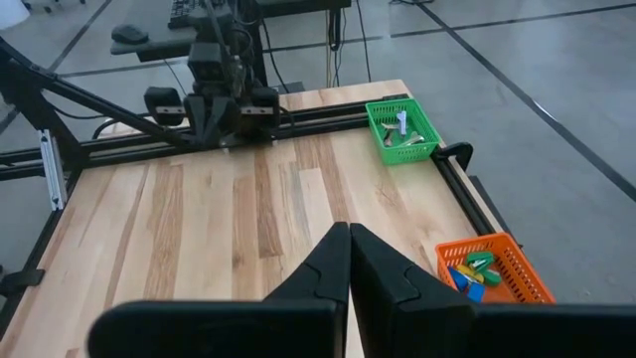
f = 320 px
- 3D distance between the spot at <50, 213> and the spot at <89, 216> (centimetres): 14.8
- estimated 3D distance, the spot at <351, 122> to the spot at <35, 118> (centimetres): 60.9
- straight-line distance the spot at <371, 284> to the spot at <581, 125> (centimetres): 257.7
